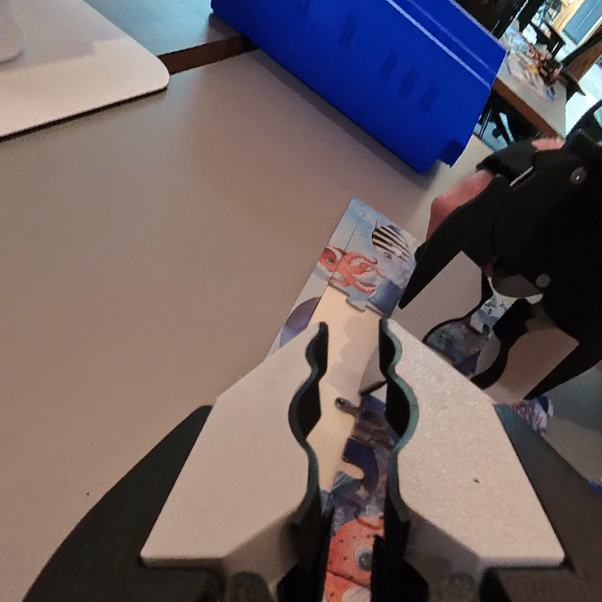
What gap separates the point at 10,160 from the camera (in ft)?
0.810

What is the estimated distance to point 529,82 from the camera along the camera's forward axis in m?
1.604

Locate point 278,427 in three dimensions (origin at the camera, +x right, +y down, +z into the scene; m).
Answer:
(-0.004, 0.028, 0.086)

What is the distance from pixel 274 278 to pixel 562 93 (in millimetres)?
2180

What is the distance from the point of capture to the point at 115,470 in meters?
0.166

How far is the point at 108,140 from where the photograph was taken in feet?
0.942

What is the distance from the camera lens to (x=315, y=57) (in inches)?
17.35

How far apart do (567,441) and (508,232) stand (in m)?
0.219

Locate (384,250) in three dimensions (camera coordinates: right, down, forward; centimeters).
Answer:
(7.1, -3.8, 33.8)

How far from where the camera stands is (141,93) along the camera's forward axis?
0.327 meters

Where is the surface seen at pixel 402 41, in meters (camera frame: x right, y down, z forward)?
(0.095, -0.223, 0.392)

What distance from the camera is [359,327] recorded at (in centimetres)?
27.2

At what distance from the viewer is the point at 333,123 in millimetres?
439

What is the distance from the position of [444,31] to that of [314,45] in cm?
21.3

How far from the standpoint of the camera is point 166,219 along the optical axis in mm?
264
